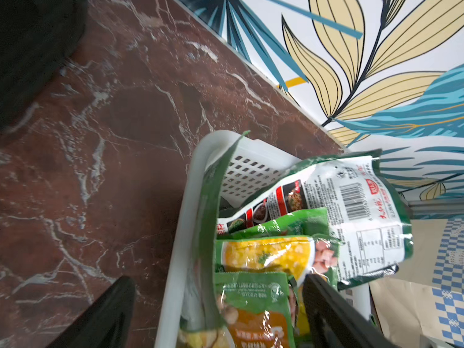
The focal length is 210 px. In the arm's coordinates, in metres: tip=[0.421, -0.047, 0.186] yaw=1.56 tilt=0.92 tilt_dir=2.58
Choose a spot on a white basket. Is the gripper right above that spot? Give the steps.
White basket: at (258, 163)
Going straight down, the gripper lands at: (134, 252)
Gap right in the image ≈ 0.072 m
Gap up in the image ≈ 0.077 m
Image right, in the arm's axes = (cos(yaw), sin(yaw)) = (cos(1.56), sin(1.56)) = (0.011, 1.000)
Image up, in the arm's axes = (-sin(yaw), cos(yaw)) = (-1.000, 0.011)
Move = gap right × image right + gap up × image up = 0.072 × (0.011, 1.000) + 0.077 × (-1.000, 0.011) = (-0.076, 0.073) m
New position = tip + move = (0.421, -0.047) + (-0.076, 0.073) = (0.345, 0.026) m
Length of the move = √((-0.076)² + 0.073²) = 0.105 m
Lined up (within 0.02 m)? 0.105 ≥ 0.02, so no
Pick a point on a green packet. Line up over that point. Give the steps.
Green packet: at (303, 221)
Going straight down, the gripper lands at: (134, 252)
Gap right in the image ≈ 0.092 m
Gap up in the image ≈ 0.027 m
Image right, in the arm's axes = (cos(yaw), sin(yaw)) = (cos(1.56), sin(1.56)) = (0.011, 1.000)
Image up, in the arm's axes = (-sin(yaw), cos(yaw)) = (-1.000, 0.011)
Move = gap right × image right + gap up × image up = 0.092 × (0.011, 1.000) + 0.027 × (-1.000, 0.011) = (-0.026, 0.092) m
New position = tip + move = (0.421, -0.047) + (-0.026, 0.092) = (0.395, 0.045) m
Length of the move = √((-0.026)² + 0.092²) = 0.096 m
Lined up before moving (within 0.02 m)? 0.096 ≥ 0.02, so no
